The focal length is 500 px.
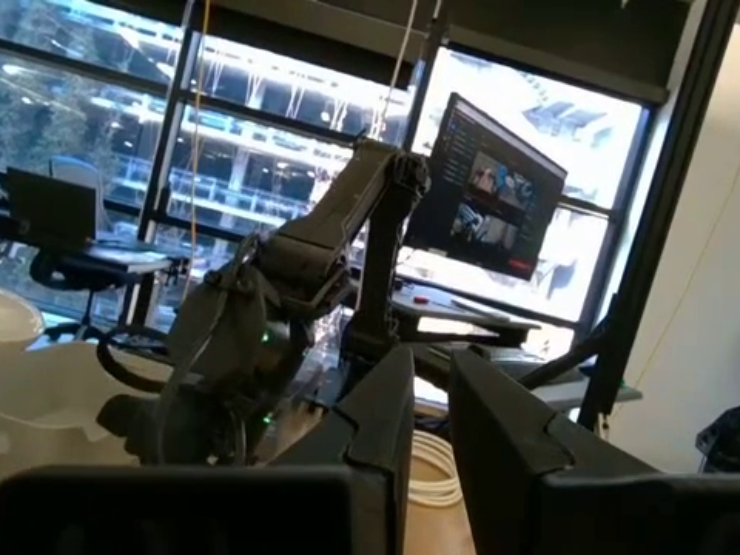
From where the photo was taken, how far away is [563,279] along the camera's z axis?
3343mm

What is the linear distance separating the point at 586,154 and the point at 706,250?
2.953ft

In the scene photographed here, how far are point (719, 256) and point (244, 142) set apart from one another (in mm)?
3003

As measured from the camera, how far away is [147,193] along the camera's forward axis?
130.43 inches

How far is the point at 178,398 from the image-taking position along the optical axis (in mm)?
327

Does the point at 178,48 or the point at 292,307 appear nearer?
the point at 292,307

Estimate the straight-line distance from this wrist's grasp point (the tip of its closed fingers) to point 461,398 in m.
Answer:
0.023

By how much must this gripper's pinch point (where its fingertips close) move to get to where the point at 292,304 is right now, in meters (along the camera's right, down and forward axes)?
(-0.074, 0.001, 0.286)

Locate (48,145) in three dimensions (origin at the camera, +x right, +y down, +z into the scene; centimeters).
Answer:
(-207.5, -84.9, 324.4)

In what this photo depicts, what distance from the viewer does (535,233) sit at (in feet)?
5.023

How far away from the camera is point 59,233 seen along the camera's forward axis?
6.747 ft

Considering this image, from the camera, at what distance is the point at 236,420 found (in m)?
0.357

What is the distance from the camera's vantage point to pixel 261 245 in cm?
41.3

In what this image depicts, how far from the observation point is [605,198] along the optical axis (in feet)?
10.255

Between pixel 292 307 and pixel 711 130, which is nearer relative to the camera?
pixel 292 307

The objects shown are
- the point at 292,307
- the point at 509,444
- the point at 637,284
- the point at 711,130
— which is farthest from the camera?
the point at 711,130

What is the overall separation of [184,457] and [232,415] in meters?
0.042

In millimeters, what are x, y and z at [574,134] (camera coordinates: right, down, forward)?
(1261, -880, 3053)

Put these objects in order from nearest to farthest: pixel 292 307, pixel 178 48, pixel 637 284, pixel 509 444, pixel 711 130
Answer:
pixel 509 444
pixel 292 307
pixel 637 284
pixel 711 130
pixel 178 48

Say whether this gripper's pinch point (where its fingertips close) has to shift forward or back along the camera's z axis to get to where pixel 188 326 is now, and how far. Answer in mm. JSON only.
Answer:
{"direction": "forward", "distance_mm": 227}

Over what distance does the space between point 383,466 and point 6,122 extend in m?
4.031

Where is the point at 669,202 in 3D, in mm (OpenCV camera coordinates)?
(443, -110, 724)

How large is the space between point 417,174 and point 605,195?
2927 mm

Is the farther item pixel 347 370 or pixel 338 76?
pixel 338 76

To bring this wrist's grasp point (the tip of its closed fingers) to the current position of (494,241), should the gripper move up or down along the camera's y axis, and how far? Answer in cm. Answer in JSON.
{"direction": "up", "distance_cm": 12.1}

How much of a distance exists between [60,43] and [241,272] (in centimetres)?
366.8

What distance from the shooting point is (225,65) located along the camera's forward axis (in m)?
3.166
